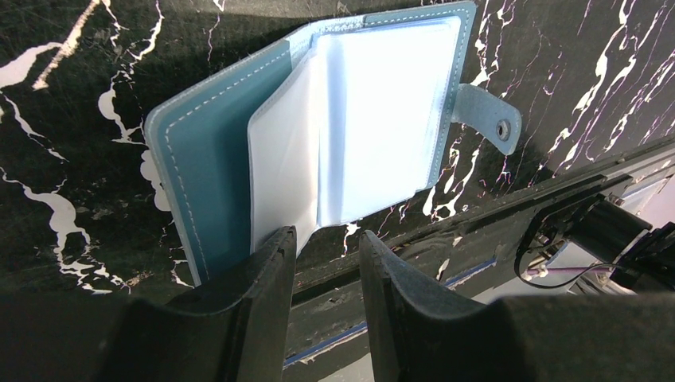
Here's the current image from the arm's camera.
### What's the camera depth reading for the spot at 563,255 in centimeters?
49.2

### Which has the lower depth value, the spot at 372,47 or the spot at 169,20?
spot at 169,20

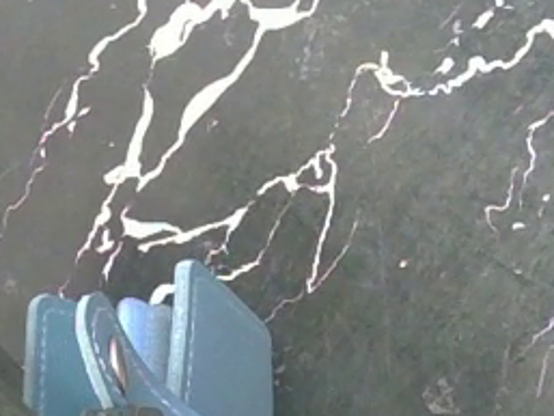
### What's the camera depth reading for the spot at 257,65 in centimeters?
28.6

